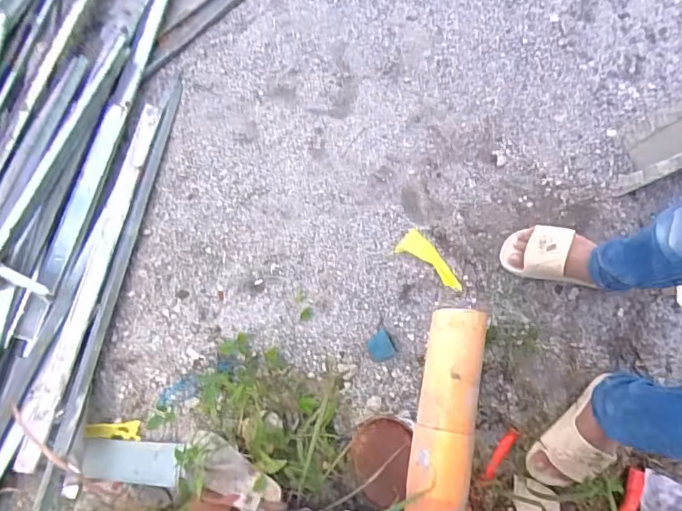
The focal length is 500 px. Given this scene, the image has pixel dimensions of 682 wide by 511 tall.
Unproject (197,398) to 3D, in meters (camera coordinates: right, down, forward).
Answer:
(-0.293, 0.292, 1.017)

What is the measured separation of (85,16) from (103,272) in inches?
23.90

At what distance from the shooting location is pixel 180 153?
3.722 ft

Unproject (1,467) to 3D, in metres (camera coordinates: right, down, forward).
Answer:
(-0.634, 0.396, 0.932)

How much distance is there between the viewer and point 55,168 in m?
1.000

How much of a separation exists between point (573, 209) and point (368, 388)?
0.612 m

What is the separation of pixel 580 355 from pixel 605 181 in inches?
15.78

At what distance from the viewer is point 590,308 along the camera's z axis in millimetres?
1088

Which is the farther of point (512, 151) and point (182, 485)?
point (512, 151)

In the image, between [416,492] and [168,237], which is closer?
[416,492]

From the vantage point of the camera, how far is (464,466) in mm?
684

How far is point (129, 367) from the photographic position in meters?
1.041

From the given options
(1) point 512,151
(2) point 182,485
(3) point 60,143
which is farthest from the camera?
(1) point 512,151

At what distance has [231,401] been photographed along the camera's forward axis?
1013 mm

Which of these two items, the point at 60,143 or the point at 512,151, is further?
the point at 512,151

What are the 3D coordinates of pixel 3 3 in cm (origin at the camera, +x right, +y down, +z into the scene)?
(-75.5, -56.4, 111.4)

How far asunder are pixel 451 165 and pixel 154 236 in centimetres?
68.6

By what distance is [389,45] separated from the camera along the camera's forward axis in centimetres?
119.5

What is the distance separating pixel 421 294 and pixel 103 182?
28.18 inches

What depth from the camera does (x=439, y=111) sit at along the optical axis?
46.10 inches

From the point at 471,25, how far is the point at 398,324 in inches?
28.99

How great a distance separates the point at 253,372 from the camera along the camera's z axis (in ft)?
3.374

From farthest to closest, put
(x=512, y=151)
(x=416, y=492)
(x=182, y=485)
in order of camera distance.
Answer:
(x=512, y=151) > (x=182, y=485) > (x=416, y=492)
